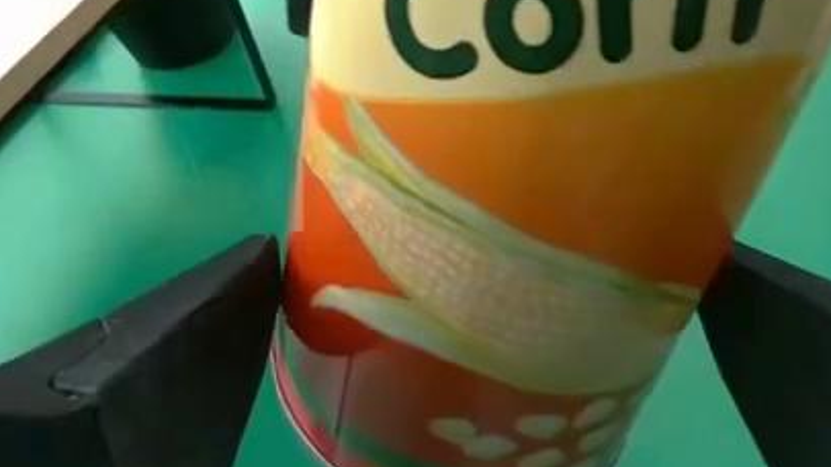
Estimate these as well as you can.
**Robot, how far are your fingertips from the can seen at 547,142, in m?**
0.044

